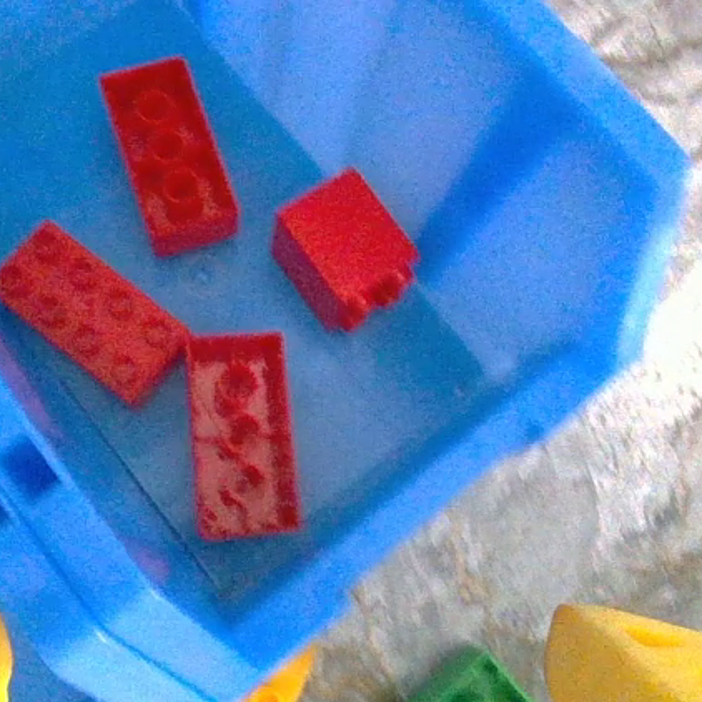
pointing line of jaws within 14mm of the blue tray at (92,616)
(a) No
(b) Yes
(a) No
